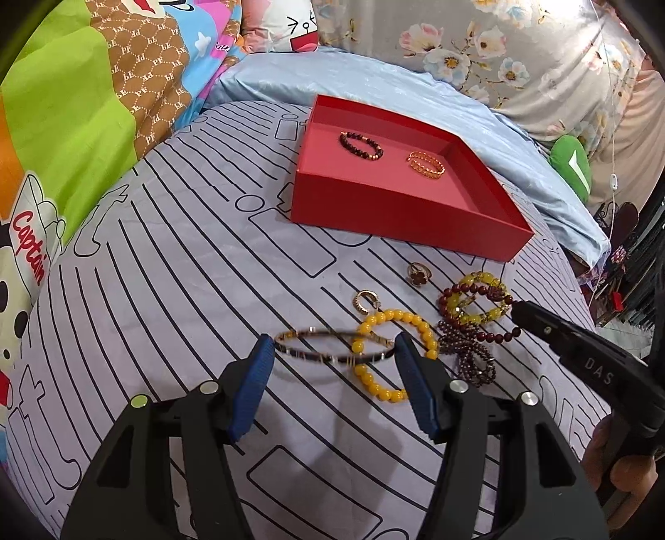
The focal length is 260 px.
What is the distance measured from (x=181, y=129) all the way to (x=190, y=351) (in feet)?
1.051

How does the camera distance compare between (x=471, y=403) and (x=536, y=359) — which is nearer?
(x=471, y=403)

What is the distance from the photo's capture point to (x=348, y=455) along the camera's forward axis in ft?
0.372

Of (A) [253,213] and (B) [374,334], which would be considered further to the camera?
(A) [253,213]

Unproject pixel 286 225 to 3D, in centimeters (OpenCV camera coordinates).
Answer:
(-3.7, -3.6, 20.2)

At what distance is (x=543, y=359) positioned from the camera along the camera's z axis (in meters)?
0.175

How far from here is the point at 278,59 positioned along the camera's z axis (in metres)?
0.535

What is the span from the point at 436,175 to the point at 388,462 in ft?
1.080

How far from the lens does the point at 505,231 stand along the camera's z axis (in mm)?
200

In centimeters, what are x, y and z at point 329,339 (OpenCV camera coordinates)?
(-0.2, 4.3, 15.5)

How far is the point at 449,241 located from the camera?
216 millimetres

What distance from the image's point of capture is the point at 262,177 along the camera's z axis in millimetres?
235

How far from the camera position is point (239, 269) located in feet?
0.554

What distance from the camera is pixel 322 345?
0.499 ft

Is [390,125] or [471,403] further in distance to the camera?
[390,125]

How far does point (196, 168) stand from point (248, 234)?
117 mm

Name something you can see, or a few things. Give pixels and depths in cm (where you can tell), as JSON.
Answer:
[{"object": "thin bangle", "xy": [333, 347]}, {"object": "red tray", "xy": [399, 208], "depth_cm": 18.7}, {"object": "striped sheet", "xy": [187, 291], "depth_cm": 15.0}, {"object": "yellow bead bracelet", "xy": [358, 346]}]

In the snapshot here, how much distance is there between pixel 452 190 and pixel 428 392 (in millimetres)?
308
